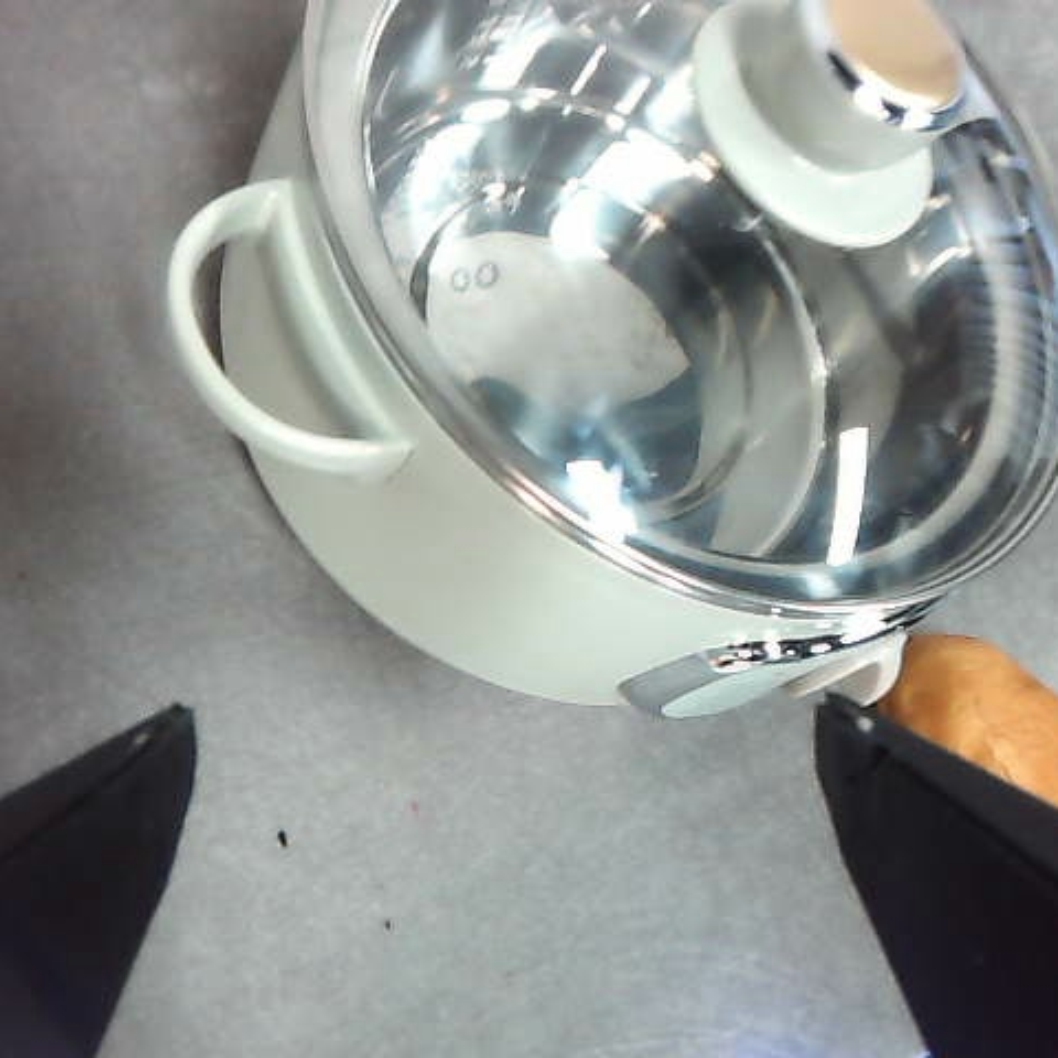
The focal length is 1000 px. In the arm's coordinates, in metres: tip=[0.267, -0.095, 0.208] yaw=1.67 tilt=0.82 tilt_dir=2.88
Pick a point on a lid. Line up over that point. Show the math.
Lid: pixel (666, 331)
Where the gripper would land: (275, 853)
Error right in the picture ≈ 0.136 m
Error up in the picture ≈ 0.203 m
Picture right, in the arm's axes = (cos(yaw), sin(yaw)) = (cos(1.67), sin(1.67)) = (-0.099, 0.995)
Picture up, in the arm's axes = (-sin(yaw), cos(yaw)) = (-0.995, -0.099)
Move = error right · picture right + error up · picture up = 0.136 · (-0.099, 0.995) + 0.203 · (-0.995, -0.099) = (-0.215, 0.115) m
Target = tip + move = (0.267, -0.095) + (-0.215, 0.115) = (0.052, 0.020) m
Length of the move = √((-0.215)² + 0.115²) = 0.244 m
Lined up before moving (within 0.02 m)? 0.244 ≥ 0.02, so no
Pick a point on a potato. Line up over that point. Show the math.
Potato: pixel (995, 715)
Where the gripper would land: (275, 853)
Error right in the picture ≈ 0.238 m
Error up in the picture ≈ 0.048 m
Picture right, in the arm's axes = (cos(yaw), sin(yaw)) = (cos(1.67), sin(1.67)) = (-0.099, 0.995)
Picture up, in the arm's axes = (-sin(yaw), cos(yaw)) = (-0.995, -0.099)
Move = error right · picture right + error up · picture up = 0.238 · (-0.099, 0.995) + 0.048 · (-0.995, -0.099) = (-0.071, 0.232) m
Target = tip + move = (0.267, -0.095) + (-0.071, 0.232) = (0.196, 0.137) m
Length of the move = √((-0.071)² + 0.232²) = 0.243 m
Lined up before moving (within 0.02 m)? 0.243 ≥ 0.02, so no
